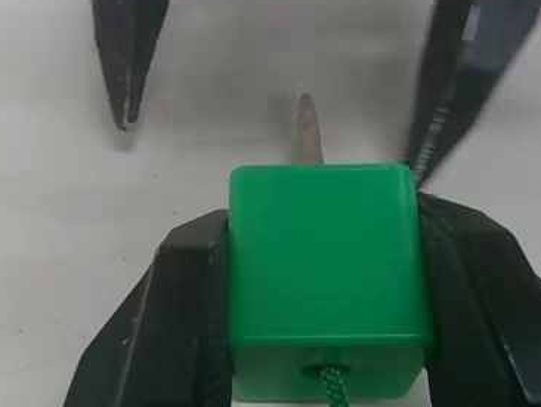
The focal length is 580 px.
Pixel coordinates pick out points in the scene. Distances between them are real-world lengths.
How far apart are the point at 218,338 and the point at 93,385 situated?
0.052ft

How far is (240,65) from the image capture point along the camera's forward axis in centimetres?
13.5

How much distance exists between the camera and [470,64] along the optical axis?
0.103 metres

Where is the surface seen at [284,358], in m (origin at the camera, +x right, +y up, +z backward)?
(0.002, -0.021, -0.081)

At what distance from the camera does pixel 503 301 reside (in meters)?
0.067

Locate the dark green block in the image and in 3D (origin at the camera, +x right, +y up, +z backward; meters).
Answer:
[327,276], at (0.008, -0.010, -0.081)

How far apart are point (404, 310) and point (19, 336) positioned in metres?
0.064

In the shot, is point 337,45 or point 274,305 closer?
point 274,305

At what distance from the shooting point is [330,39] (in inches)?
5.62

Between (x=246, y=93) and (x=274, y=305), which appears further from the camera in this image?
(x=246, y=93)

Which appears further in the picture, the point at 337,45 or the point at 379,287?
the point at 337,45

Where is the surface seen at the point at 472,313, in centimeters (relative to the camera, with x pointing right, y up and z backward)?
(2.3, -1.3, -6.8)

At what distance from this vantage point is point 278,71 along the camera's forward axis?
0.136 meters

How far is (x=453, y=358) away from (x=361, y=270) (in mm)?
16

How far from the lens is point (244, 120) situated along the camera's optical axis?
12.7 centimetres

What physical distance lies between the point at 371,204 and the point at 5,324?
0.065 meters

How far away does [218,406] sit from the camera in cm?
7.2

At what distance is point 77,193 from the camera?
0.113 meters
